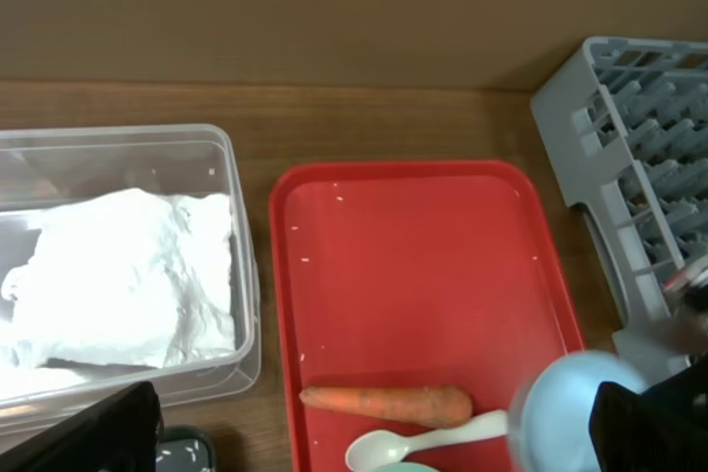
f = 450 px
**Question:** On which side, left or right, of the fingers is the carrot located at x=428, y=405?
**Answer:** Right

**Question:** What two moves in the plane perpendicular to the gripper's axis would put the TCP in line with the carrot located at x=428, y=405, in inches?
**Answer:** Right: 1.6 inches and down: 8.2 inches

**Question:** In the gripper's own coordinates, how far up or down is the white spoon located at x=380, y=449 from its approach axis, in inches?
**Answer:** Down: 9.5 inches

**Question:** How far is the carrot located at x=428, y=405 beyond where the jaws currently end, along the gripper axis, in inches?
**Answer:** 8.0 inches

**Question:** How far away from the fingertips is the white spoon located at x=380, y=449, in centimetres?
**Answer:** 30.7 centimetres

